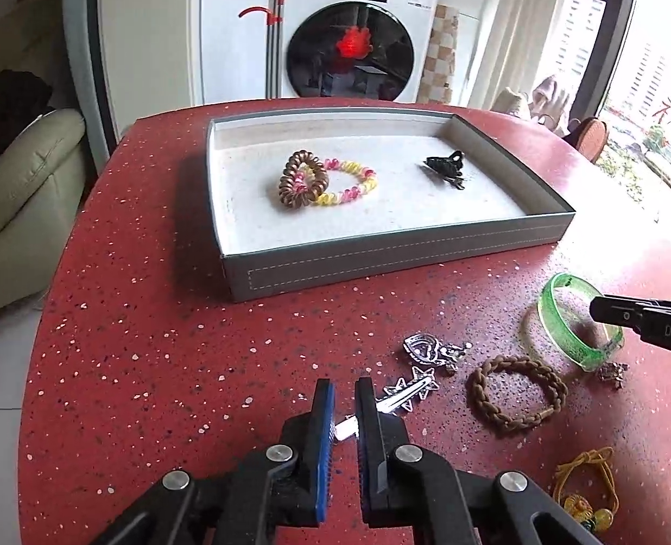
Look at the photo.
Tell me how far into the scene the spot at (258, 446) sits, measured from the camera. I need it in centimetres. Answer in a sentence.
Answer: The z-distance from the camera to the spot at (258, 446) is 13.2cm.
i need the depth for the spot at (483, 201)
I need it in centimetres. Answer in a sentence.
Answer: From the viewpoint of this photo, the spot at (483, 201) is 28.3cm away.
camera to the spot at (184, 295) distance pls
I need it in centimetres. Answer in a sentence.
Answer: The distance between the lens and the spot at (184, 295) is 18.9cm.
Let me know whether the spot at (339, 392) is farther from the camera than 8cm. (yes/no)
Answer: yes
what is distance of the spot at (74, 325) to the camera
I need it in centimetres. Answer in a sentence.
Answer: From the viewpoint of this photo, the spot at (74, 325) is 16.4cm away.
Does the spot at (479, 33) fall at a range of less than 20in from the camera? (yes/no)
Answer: no
